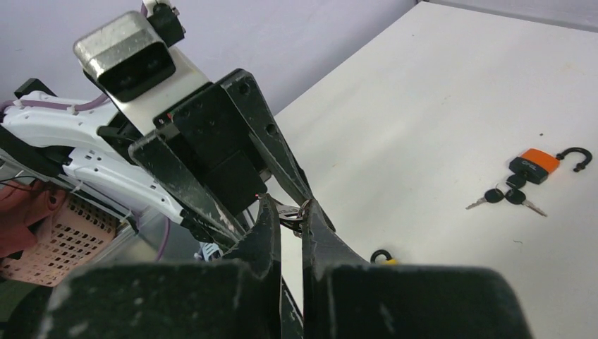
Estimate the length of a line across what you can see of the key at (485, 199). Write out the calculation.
Real size ≈ 5.4 cm
Edge pixels: (466, 209), (501, 192)
Size in the image = √((501 - 466)² + (209 - 192)²) = 39 px
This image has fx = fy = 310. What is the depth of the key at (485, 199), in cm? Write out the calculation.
Distance = focal length × real size / size in the image = 310 × 5.4 / 39 = 42.9 cm
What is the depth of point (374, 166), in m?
0.583
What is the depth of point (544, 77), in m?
0.529
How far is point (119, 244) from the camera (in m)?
0.809
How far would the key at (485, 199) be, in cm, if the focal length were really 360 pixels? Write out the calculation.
Distance = focal length × real size / size in the image = 360 × 5.4 / 39 = 49.8 cm
